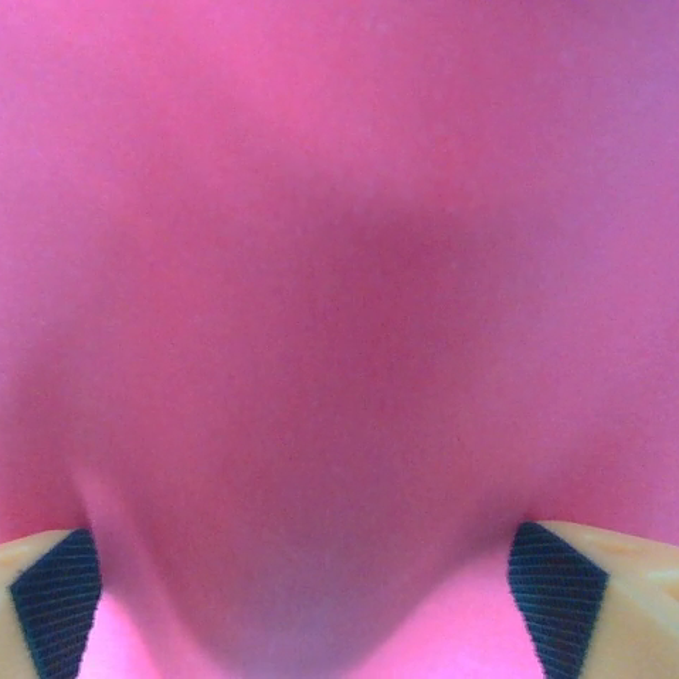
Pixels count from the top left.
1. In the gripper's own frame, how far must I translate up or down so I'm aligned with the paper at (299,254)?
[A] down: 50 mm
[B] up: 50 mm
B
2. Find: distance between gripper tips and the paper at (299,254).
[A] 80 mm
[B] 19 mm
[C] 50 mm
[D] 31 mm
C
